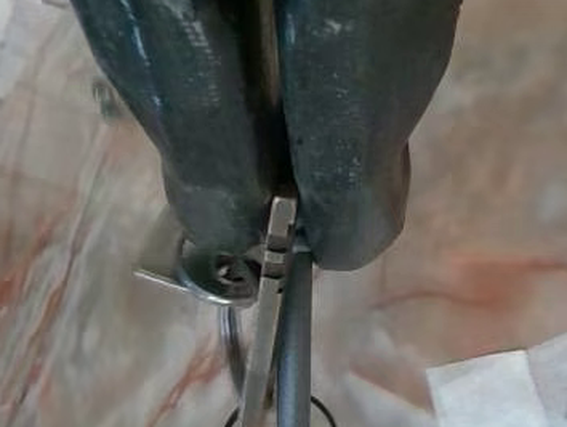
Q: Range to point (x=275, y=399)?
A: 95 mm
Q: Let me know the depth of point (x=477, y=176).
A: 204 mm
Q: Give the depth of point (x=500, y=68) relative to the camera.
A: 213 mm
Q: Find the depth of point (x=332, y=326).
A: 233 mm
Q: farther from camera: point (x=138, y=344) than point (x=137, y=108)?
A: Yep
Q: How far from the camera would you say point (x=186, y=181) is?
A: 77 mm
